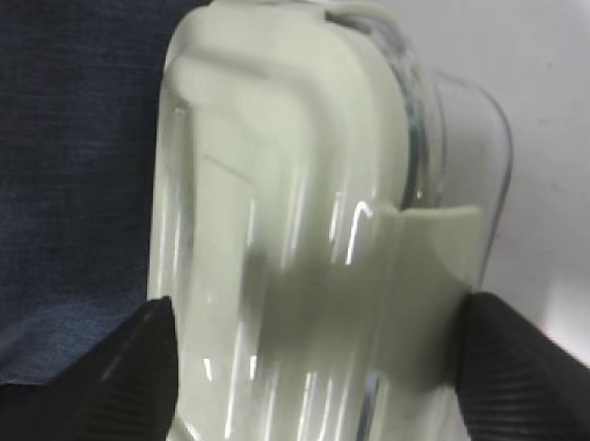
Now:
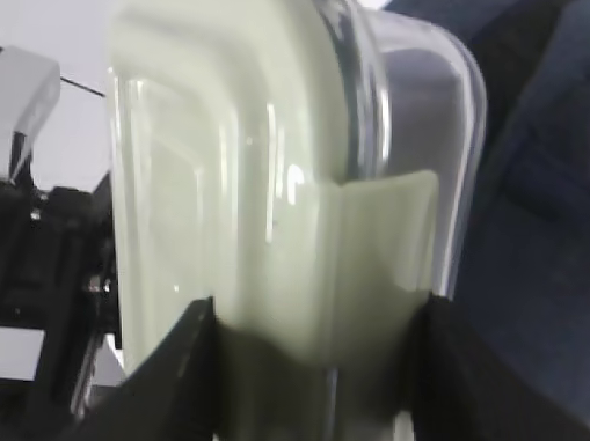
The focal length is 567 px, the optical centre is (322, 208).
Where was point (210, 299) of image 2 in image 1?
moved
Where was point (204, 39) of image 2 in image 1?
moved
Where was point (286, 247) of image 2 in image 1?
moved
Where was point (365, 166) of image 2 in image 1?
moved
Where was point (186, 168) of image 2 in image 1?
moved
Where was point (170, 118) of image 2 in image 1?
moved
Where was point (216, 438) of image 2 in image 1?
on the gripper
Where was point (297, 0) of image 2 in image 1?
moved
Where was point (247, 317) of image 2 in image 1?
moved
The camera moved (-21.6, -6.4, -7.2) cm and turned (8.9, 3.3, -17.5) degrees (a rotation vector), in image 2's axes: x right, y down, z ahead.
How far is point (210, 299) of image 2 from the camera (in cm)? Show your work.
Same point in image 1: it moved, so can't triangulate
Estimated depth ≈ 11.1 cm
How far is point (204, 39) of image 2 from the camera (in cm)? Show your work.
Same point in image 1: it moved, so can't triangulate
Estimated depth ≈ 10.3 cm
